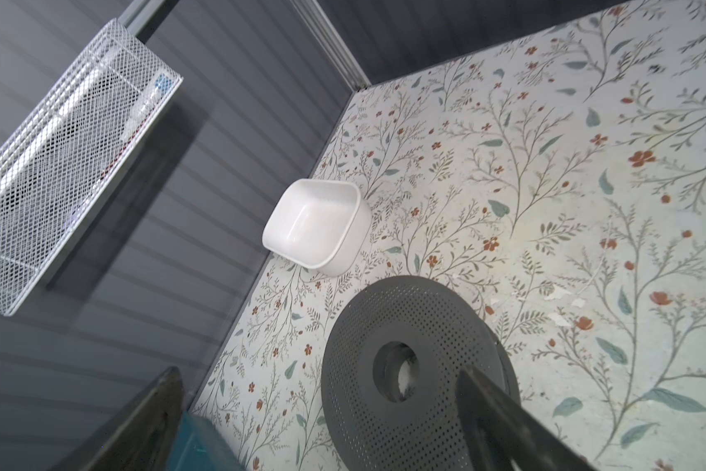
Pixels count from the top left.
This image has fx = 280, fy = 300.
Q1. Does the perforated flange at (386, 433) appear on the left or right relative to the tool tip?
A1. right

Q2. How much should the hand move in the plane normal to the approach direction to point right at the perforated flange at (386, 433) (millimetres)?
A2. right by 67 / down by 204

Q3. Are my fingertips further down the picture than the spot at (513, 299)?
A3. yes

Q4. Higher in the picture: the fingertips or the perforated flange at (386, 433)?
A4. the fingertips

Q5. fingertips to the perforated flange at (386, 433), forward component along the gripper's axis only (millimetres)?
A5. 94

